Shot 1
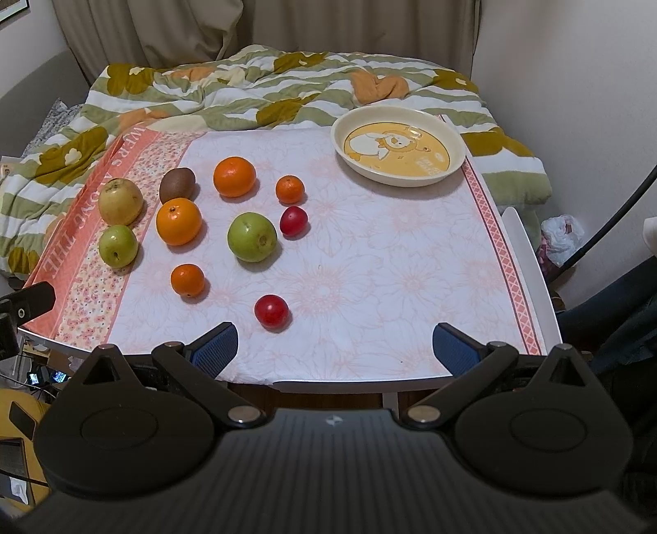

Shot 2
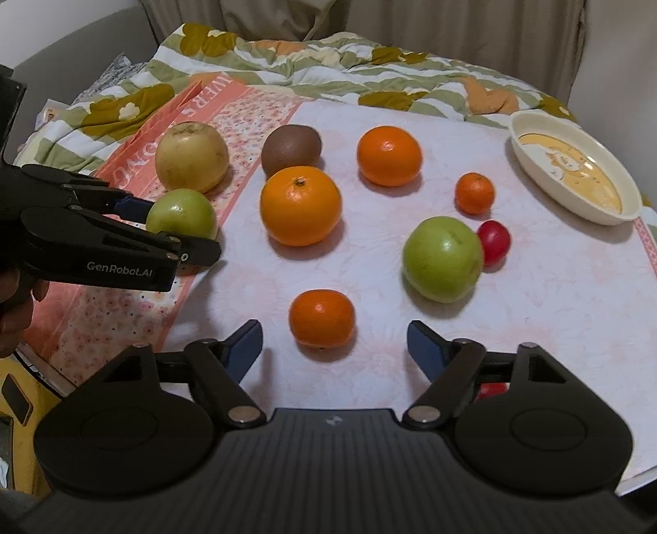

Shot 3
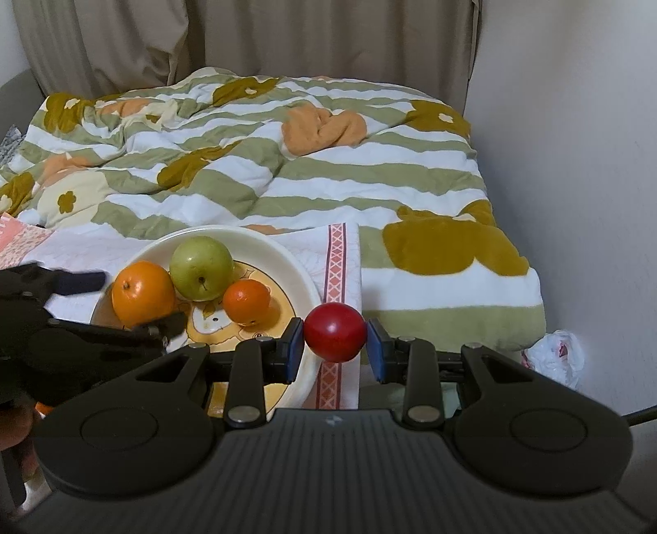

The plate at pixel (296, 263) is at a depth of 0.242 metres.
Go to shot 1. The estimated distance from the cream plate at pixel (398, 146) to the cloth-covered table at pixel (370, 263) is 0.221 metres.
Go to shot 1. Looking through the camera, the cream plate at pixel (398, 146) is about 0.451 metres away.
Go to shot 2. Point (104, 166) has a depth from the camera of 0.254 metres.
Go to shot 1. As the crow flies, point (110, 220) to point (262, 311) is 0.273 metres.
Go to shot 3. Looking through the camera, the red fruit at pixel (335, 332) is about 0.131 metres away.
